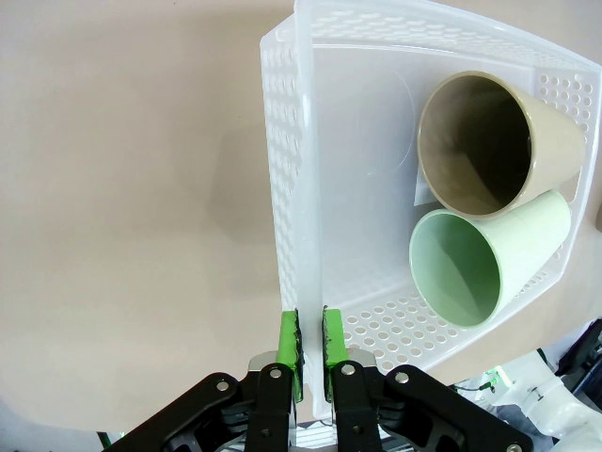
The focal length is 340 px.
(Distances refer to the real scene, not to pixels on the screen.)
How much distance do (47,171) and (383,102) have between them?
23.9 centimetres

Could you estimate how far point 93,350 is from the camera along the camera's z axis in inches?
10.79

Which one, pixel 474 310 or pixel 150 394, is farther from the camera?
pixel 150 394

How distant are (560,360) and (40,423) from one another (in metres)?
2.51

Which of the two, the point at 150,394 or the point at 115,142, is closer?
the point at 115,142

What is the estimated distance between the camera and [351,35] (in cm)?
15.8

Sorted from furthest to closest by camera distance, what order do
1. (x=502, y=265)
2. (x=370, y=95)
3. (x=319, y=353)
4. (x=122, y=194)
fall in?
(x=122, y=194) > (x=370, y=95) > (x=502, y=265) > (x=319, y=353)

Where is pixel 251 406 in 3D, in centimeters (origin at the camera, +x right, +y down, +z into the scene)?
(-1.6, 5.5, 9.7)

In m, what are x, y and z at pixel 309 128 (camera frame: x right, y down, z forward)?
(0.003, -0.033, 0.108)

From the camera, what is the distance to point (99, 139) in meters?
0.20

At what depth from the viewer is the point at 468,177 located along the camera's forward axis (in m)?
0.22

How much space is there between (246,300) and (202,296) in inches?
1.48

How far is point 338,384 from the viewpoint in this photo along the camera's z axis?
0.319ft

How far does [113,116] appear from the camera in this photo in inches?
7.66

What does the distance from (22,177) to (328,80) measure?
230 millimetres

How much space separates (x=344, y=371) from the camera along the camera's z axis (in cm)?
10.4

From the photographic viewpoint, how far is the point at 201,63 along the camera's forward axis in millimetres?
193

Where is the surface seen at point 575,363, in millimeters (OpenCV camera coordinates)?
(1761, 851, 1557)

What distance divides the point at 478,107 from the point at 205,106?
18.5 centimetres

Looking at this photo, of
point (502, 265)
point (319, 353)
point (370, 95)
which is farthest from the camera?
point (370, 95)

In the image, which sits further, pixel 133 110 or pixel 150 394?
pixel 150 394

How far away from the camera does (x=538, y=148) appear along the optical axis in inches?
5.59

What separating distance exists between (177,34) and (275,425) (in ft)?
0.70
